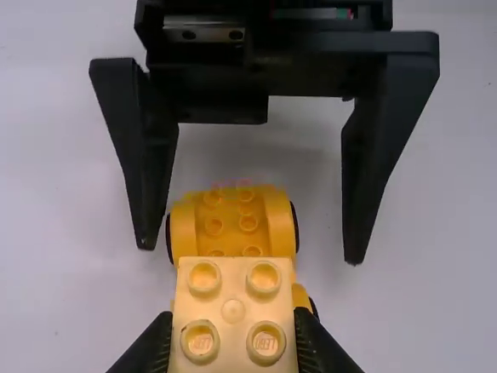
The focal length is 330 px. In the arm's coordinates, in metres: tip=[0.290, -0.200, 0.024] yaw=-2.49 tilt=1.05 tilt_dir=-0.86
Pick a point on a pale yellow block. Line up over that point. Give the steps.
Pale yellow block: at (233, 352)
Going straight down, the gripper lands at: (233, 328)
Error right in the image ≈ 0.002 m
Error up in the image ≈ -0.009 m
Image right, in the arm's axes = (cos(yaw), sin(yaw)) = (cos(-2.49), sin(-2.49)) = (-0.795, -0.606)
Image up, in the arm's axes = (-sin(yaw), cos(yaw)) = (0.606, -0.795)
Move = error right × image right + error up × image up = 0.002 × (-0.795, -0.606) + (-0.009) × (0.606, -0.795) = (-0.007, 0.006) m
Target = tip + move = (0.290, -0.200) + (-0.007, 0.006) = (0.283, -0.194) m
Distance to move = √((-0.007)² + 0.006²) = 0.009 m
Already lined up (within 0.02 m)? 0.009 < 0.02, so yes
